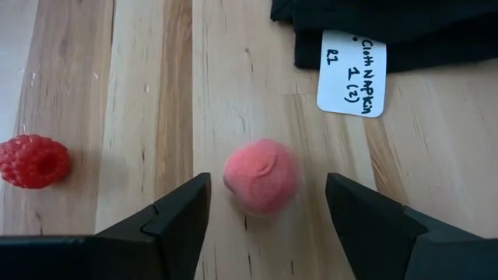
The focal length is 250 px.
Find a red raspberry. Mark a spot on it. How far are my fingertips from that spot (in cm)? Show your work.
Where the fingertips would meet: at (274, 186), depth ≈ 11.0 cm
Red raspberry: at (33, 155), depth ≈ 10.3 cm
Forward = object depth - fingertip depth = 10.3 - 11.0 = -0.7 cm
Right of the fingertips ≈ -10.0 cm
Down from the fingertips ≈ -1.3 cm
Straight-line distance = √(forward² + right² + down²) = √((-0.7)² + (-10.0)² + (-1.3)²) = 10.1 cm
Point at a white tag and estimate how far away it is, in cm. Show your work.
Pixel: (352, 82)
Opposite edges: (320, 71), (385, 77)
Size in the image = √((385 - 320)² + (77 - 71)²) = 65 px
Real size ≈ 3.5 cm
Distance = focal length × real size / size in the image = 250 × 3.5 / 65 = 13.5 cm
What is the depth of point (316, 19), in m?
0.135
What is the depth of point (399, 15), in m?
0.137
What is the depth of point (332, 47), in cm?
13.7
